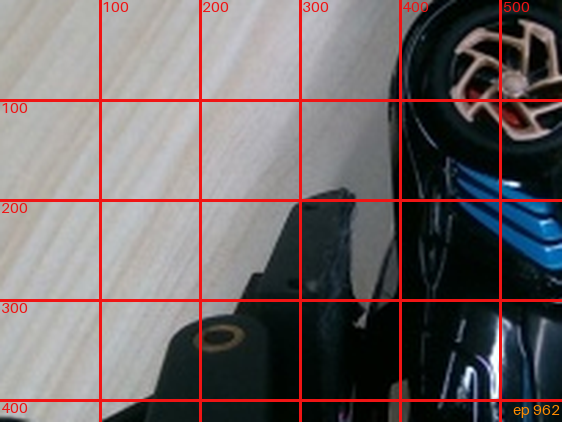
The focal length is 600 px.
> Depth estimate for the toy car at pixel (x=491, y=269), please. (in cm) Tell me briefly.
7.1 cm, roughly.
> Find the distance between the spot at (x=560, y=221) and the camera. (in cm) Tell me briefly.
Roughly 7.0 cm.
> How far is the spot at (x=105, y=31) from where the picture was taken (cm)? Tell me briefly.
Roughly 17.4 cm.
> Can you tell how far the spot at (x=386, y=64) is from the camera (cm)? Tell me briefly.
Close to 14.8 cm.
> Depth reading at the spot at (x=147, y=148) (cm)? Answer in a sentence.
It's 16.1 cm away.
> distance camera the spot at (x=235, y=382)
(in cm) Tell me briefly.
Depth: 6.4 cm.
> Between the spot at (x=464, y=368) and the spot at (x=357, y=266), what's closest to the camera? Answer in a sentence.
That would be the spot at (x=464, y=368).
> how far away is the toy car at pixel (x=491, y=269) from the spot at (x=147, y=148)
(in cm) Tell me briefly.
Close to 11.0 cm.
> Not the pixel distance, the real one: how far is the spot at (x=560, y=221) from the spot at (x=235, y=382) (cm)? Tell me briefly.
About 4.3 cm apart.
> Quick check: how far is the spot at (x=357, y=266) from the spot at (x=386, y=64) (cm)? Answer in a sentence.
I'd say 5.3 cm.
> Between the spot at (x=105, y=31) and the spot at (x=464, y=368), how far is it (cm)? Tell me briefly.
Just about 14.2 cm.
